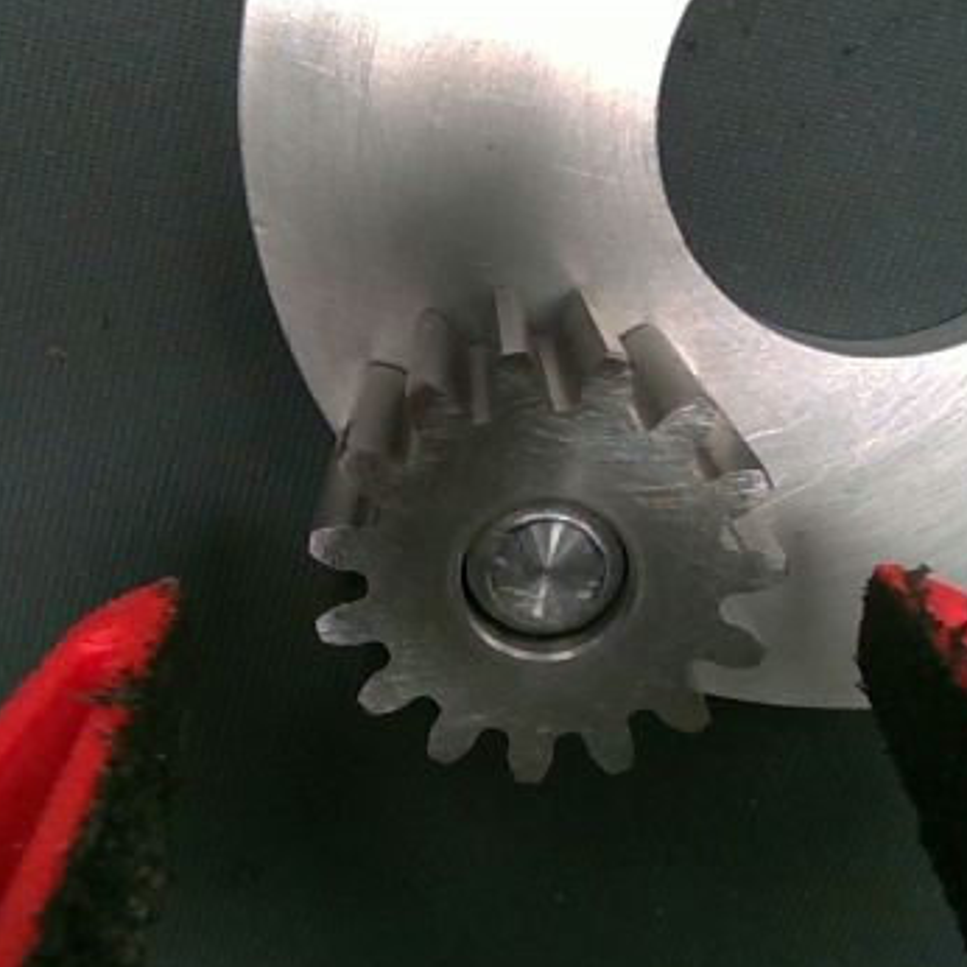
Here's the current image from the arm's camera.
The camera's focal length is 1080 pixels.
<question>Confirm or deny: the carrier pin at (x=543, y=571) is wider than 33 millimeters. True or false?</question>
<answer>False</answer>
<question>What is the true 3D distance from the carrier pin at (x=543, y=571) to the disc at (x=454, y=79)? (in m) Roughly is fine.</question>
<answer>0.05 meters</answer>
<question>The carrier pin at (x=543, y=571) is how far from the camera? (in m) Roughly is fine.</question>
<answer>0.10 meters</answer>
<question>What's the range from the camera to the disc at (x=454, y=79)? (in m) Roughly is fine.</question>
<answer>0.11 meters</answer>
